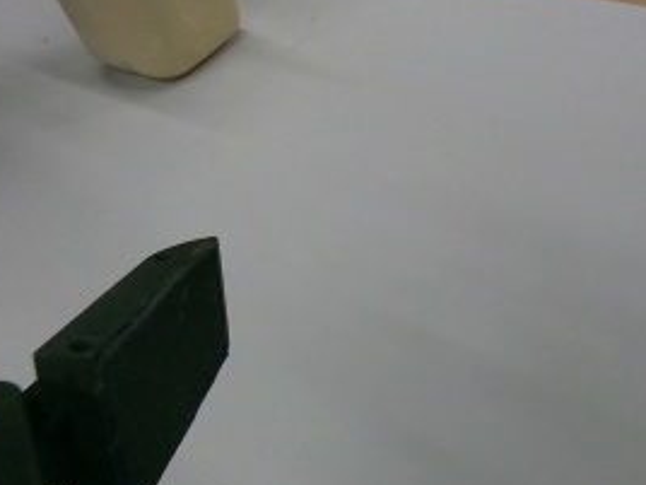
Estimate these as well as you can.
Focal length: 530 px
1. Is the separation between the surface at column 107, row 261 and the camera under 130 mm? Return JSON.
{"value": false}
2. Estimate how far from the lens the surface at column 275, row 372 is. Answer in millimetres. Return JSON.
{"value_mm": 195}
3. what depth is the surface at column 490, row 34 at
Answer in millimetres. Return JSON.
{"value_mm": 317}
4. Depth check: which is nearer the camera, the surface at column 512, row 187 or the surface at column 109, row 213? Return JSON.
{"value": "surface at column 512, row 187"}
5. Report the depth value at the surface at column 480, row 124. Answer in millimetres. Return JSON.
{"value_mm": 263}
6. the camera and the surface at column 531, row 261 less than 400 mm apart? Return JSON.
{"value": true}
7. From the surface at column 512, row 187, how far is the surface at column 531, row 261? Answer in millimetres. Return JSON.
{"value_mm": 44}
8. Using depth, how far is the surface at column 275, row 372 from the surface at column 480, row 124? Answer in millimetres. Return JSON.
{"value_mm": 162}
